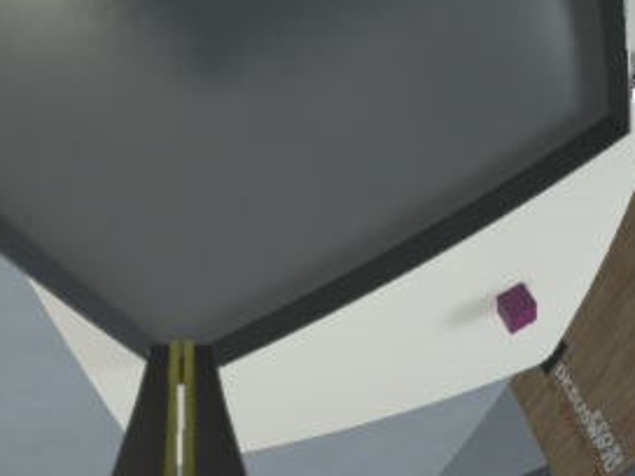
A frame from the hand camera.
- Give me the depth of the block at pixel (x=517, y=309).
- 33.6 cm
- does the surface at (x=507, y=159) sit closer to the lens than the tray at pixel (x=292, y=47) does
- no
- What's the range from the camera to the surface at (x=92, y=199)?
- 19.4 cm
- distance camera the surface at (x=463, y=38)
- 20.0 cm
- Need the closer of the surface at (x=559, y=229) and the surface at (x=423, y=124) to the camera.
- the surface at (x=423, y=124)
- From where this photo was taken, how far away is the surface at (x=363, y=115)?
- 21.0 cm
